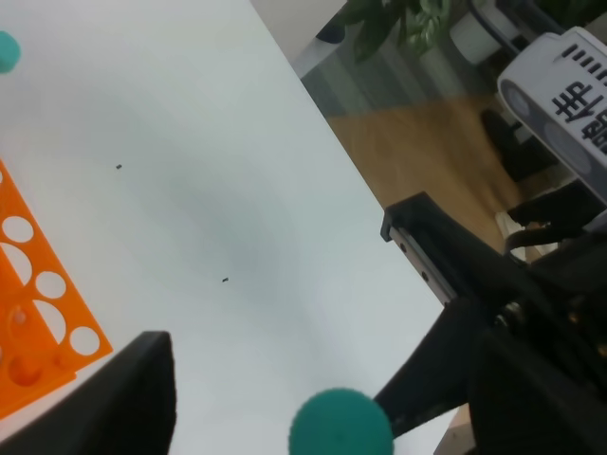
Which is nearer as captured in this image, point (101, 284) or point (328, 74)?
point (101, 284)

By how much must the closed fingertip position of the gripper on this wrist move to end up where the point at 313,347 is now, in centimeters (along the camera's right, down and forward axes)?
(0.1, 6.4, 34.3)

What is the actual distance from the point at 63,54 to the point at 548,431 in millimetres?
446

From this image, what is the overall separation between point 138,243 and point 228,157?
133 millimetres

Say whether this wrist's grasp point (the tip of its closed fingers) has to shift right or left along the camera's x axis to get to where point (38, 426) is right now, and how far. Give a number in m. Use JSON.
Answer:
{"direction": "left", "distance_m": 0.043}

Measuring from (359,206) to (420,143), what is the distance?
6.897 ft

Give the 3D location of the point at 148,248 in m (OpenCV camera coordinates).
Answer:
(-0.113, 0.013, 0.408)

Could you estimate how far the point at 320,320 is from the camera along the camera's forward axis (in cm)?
48.5

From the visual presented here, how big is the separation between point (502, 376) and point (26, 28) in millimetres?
439

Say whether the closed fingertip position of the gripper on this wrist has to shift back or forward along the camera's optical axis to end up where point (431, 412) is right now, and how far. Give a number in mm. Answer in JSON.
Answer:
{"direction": "forward", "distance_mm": 55}

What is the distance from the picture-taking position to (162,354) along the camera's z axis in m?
0.113

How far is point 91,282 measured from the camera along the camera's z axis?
0.369 meters

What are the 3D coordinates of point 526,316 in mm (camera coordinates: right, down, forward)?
(72, 28, 190)

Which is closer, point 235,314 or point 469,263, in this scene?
point 469,263

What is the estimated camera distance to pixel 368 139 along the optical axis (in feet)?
7.677

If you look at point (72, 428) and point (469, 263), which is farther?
point (469, 263)

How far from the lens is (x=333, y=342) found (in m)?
0.483

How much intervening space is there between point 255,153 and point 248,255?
11.2cm

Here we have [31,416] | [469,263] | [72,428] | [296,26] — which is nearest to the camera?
[72,428]

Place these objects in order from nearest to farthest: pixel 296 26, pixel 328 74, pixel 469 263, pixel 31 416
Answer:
pixel 469 263 < pixel 31 416 < pixel 296 26 < pixel 328 74

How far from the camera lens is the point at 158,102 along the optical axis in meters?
0.481

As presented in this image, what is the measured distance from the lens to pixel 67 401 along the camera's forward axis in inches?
3.61

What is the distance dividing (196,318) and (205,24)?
0.313 m

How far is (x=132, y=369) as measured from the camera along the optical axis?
0.101 m

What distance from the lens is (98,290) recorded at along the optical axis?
36.9 cm

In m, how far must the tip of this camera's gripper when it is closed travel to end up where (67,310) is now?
0.222

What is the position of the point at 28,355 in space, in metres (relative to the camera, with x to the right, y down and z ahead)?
(-0.139, 0.062, 0.289)
